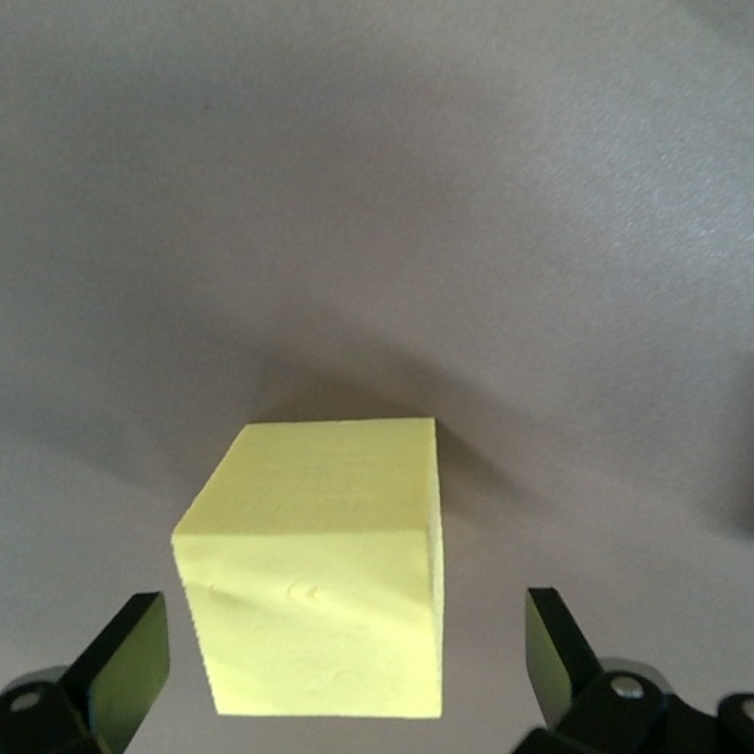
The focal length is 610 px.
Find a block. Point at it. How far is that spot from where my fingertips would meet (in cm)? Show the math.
Where the fingertips would meet: pixel (346, 600), depth ≈ 16.4 cm
Block: pixel (308, 545), depth ≈ 14.4 cm
Ahead = object depth - fingertip depth = 14.4 - 16.4 = -2.0 cm
Right of the fingertips ≈ -0.8 cm
Down from the fingertips ≈ -2.0 cm
Total distance = √(ahead² + right² + down²) = √((-2.0)² + (-0.8)² + (-2.0)²) = 2.9 cm
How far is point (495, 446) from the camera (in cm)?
19.5
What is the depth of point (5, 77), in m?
0.17
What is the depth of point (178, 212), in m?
0.18
